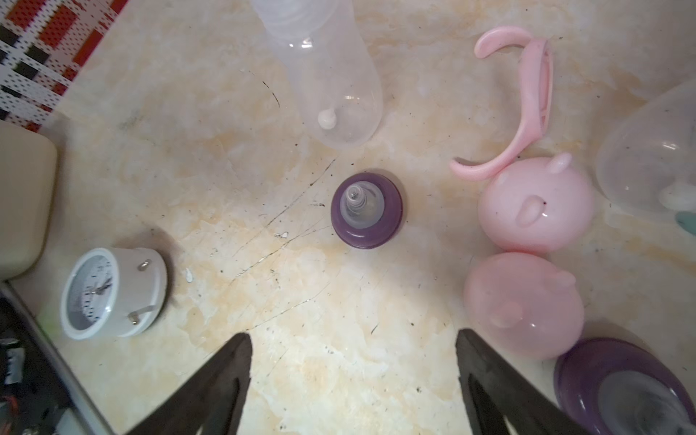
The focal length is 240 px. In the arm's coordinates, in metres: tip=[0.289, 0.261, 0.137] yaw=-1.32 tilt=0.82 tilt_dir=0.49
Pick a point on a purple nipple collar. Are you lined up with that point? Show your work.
Purple nipple collar: at (366, 210)
Spot straight below the gripper: (386, 326)
Gap right in the picture ≈ -0.010 m
Gap up in the picture ≈ 0.087 m
Picture right, in the arm's axes = (cos(yaw), sin(yaw)) = (cos(-1.32), sin(-1.32)) = (0.248, -0.969)
Picture up, in the arm's axes = (-sin(yaw), cos(yaw)) = (0.969, 0.248)
Move = gap right · picture right + gap up · picture up = -0.010 · (0.248, -0.969) + 0.087 · (0.969, 0.248) = (0.082, 0.031) m
New position = tip + move = (0.289, 0.261) + (0.082, 0.031) = (0.371, 0.292) m
Length of the move = √(0.082² + 0.031²) = 0.088 m
Lined up (within 0.02 m)? 0.088 ≥ 0.02, so no
